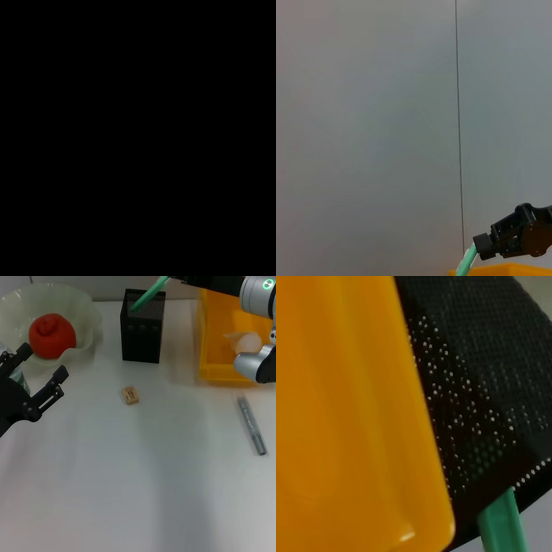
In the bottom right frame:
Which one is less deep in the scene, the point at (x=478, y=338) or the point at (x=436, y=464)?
the point at (x=436, y=464)
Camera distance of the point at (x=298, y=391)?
approximately 0.128 m
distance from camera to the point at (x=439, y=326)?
approximately 0.203 m
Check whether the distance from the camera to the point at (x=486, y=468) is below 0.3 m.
yes
